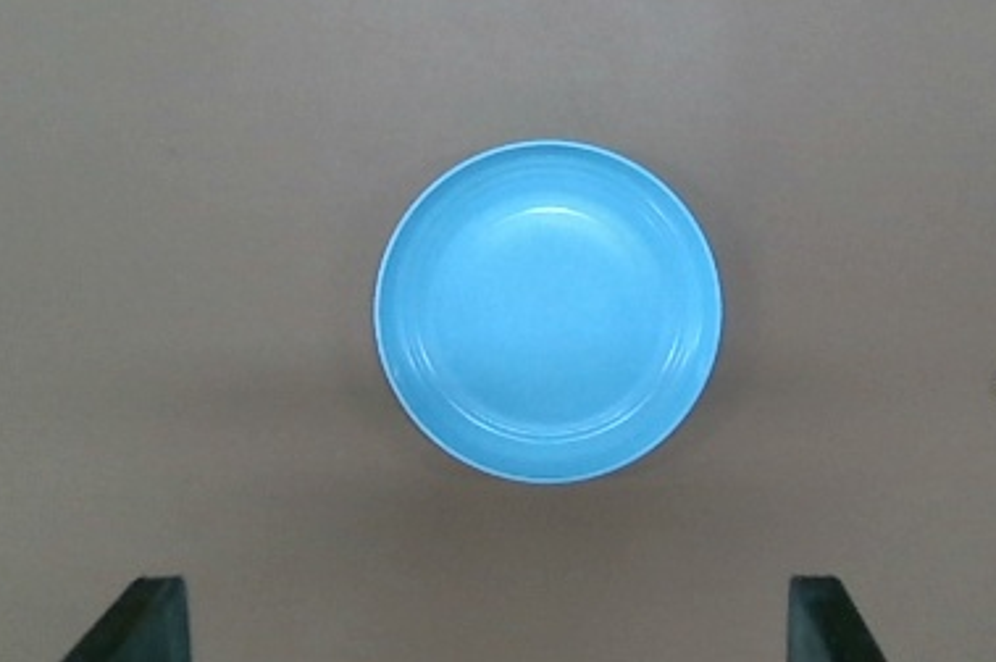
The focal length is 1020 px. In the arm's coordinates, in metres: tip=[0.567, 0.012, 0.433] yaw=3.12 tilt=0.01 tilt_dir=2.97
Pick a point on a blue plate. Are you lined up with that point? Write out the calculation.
Blue plate: at (550, 292)
Where the gripper would land: (531, 254)
Offset right in the image ≈ 0.010 m
Offset up in the image ≈ -0.023 m
Image right, in the arm's axes = (cos(yaw), sin(yaw)) = (cos(3.12), sin(3.12)) = (-1.000, 0.022)
Image up, in the arm's axes = (-sin(yaw), cos(yaw)) = (-0.022, -1.000)
Move = offset right × image right + offset up × image up = 0.010 × (-1.000, 0.022) + (-0.023) × (-0.022, -1.000) = (-0.009, 0.023) m
New position = tip + move = (0.567, 0.012) + (-0.009, 0.023) = (0.558, 0.035) m
Length of the move = √((-0.009)² + 0.023²) = 0.025 m
Lined up (within 0.02 m)? 0.025 ≥ 0.02, so no
